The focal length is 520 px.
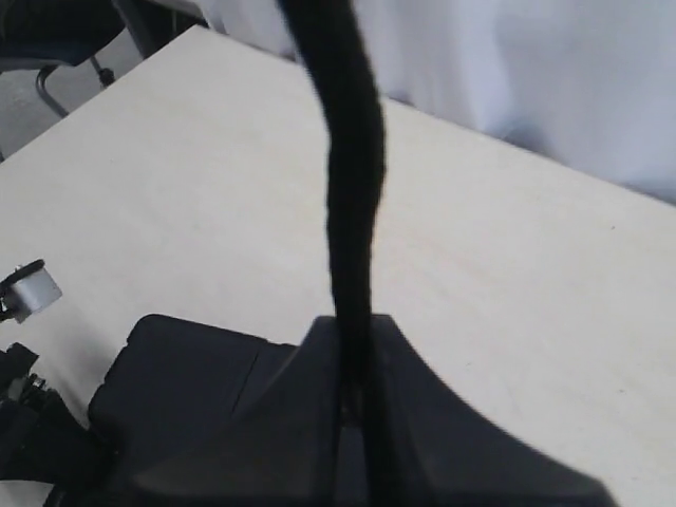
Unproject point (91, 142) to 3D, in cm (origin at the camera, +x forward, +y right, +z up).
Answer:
(60.8, -28.4, 10.5)

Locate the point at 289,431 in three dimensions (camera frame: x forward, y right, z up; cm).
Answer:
(6.9, -0.6, -2.6)

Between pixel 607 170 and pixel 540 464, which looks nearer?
pixel 540 464

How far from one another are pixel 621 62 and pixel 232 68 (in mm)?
443

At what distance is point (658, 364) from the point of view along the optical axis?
363mm

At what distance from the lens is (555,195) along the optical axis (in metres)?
0.463

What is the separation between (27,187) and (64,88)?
151.0 centimetres

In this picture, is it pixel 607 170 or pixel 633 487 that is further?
pixel 607 170

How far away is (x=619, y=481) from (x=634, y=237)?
194mm

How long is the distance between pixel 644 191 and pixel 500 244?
0.133 m

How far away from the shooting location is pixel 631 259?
415 mm

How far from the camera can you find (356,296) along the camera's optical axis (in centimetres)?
10.9

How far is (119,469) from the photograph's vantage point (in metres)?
0.317

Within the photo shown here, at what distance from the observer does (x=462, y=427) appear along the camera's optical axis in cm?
7.1

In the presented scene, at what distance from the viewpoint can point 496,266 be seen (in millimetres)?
428

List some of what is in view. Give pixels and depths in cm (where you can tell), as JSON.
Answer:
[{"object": "cord", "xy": [353, 160]}, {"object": "case", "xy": [180, 380], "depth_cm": 34.2}]

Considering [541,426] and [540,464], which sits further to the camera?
[541,426]

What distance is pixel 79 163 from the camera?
1.928 ft
